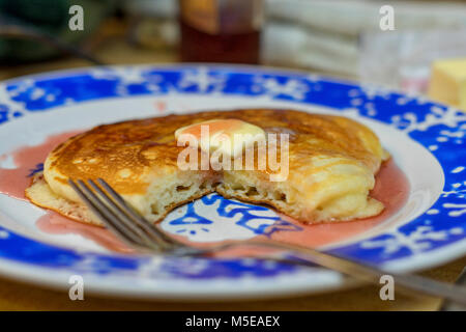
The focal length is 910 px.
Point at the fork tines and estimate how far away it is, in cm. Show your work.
Position in the image: (121, 216)
Edge pixels: (69, 178), (166, 249)
Span in pixels = sqrt((166 - 69)**2 + (249 - 178)**2) = 120 px
Actual span ~ 4.6 cm
Depth = focal length * actual span / span in pixels = 910 * 4.6 / 120 = 34.9 cm
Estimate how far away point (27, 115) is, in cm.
46.7
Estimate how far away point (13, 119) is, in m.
0.461
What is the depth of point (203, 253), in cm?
32.5
